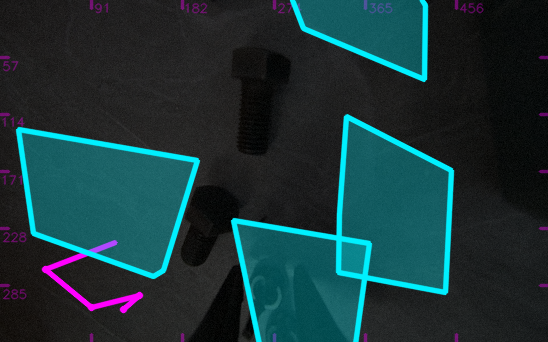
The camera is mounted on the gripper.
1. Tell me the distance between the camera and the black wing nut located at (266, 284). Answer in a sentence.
From where the picture was taken, the black wing nut located at (266, 284) is about 102 millimetres away.
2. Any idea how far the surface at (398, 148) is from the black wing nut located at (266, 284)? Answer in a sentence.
Going straight from the surface at (398, 148) to the black wing nut located at (266, 284) covers 89 millimetres.
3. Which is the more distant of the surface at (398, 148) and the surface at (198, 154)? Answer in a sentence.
For the surface at (398, 148) versus the surface at (198, 154), the deeper object is the surface at (198, 154).
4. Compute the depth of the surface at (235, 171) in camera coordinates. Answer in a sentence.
The photo places the surface at (235, 171) at a depth of 106 millimetres.
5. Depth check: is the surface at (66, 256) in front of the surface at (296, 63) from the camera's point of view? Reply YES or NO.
NO
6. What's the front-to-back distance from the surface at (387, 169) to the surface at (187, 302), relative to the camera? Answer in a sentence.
In this image, the surface at (187, 302) is behind the surface at (387, 169) by roughly 43 millimetres.
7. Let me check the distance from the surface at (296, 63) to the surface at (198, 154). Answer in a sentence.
The 3D distance between the surface at (296, 63) and the surface at (198, 154) comes to 69 millimetres.
